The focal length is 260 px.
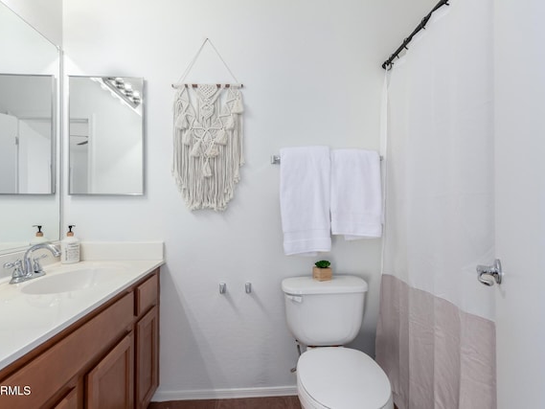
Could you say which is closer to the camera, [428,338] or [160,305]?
[428,338]

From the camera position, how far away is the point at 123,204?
1494mm

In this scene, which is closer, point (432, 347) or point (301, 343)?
point (432, 347)

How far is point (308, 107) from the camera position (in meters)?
1.55

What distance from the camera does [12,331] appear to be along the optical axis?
638 millimetres

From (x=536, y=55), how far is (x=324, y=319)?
49.0 inches

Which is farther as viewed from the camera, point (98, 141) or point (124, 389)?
point (98, 141)

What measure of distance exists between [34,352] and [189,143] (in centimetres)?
111

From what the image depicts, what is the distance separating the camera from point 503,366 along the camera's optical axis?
75 cm

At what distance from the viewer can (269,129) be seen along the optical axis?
154 cm

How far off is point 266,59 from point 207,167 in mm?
721

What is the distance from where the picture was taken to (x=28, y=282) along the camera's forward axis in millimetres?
1088

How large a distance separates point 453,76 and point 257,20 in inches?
43.8

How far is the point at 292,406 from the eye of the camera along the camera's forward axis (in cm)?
146

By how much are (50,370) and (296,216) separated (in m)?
1.09

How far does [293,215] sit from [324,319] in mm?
556

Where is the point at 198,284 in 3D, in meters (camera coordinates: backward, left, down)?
(-1.51, 0.43, 0.47)

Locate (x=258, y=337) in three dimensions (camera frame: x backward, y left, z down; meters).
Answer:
(-1.53, 0.09, 0.78)

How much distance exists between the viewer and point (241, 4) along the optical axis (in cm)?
152

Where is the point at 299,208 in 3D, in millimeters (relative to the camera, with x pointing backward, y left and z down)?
(-1428, -145, 21)

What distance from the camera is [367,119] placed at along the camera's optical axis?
61.7 inches
